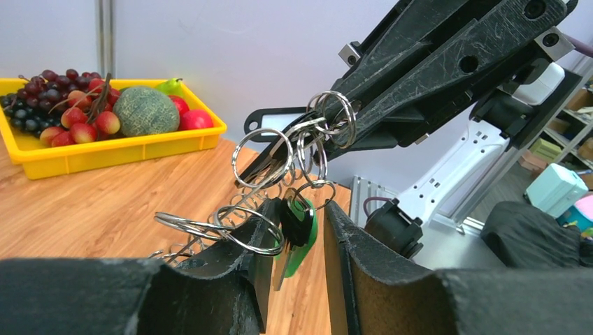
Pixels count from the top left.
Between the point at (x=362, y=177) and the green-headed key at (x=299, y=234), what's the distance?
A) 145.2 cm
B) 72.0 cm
B

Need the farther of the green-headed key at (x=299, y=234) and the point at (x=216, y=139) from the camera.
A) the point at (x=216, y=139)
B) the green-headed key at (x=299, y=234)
A

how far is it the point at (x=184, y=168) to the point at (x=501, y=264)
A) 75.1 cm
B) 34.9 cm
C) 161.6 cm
A

